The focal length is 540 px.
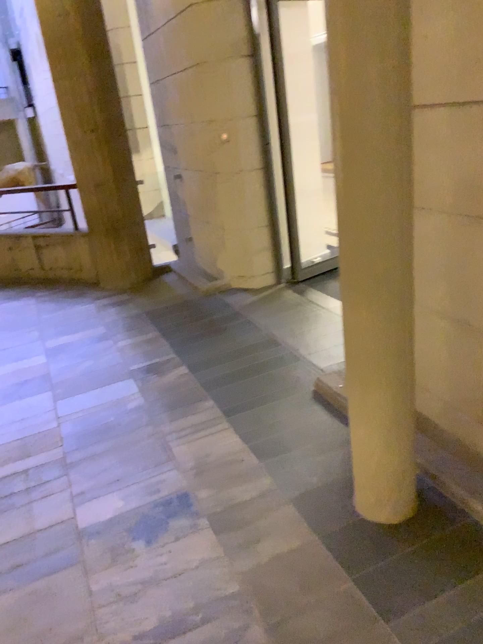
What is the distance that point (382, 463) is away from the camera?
1780mm

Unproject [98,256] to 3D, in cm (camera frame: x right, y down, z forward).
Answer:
(-129, -53, 485)

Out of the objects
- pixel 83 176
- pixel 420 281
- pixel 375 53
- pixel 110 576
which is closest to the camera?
pixel 375 53

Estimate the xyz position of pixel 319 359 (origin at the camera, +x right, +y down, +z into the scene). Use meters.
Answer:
(0.45, 0.25, 3.05)

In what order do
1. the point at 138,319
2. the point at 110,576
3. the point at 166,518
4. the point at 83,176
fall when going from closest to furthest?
the point at 110,576
the point at 166,518
the point at 138,319
the point at 83,176

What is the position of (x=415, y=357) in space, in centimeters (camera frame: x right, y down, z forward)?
(75, 18, 229)

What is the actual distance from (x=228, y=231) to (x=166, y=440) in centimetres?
228

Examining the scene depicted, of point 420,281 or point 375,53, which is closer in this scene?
point 375,53

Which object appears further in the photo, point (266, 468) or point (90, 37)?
point (90, 37)

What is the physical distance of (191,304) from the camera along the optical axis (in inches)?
167

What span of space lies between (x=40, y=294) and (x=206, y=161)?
78.3 inches

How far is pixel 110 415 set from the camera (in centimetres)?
279

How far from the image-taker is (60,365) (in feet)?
11.4

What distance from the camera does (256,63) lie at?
12.7ft

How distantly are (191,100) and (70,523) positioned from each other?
343 centimetres

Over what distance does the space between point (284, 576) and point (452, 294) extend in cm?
120

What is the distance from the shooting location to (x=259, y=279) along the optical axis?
4379 mm

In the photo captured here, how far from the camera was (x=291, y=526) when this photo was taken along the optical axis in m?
1.90

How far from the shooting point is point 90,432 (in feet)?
8.71

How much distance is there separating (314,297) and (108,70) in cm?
251

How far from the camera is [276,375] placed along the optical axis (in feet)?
9.70

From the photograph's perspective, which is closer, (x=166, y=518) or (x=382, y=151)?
(x=382, y=151)

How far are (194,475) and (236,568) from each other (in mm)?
539
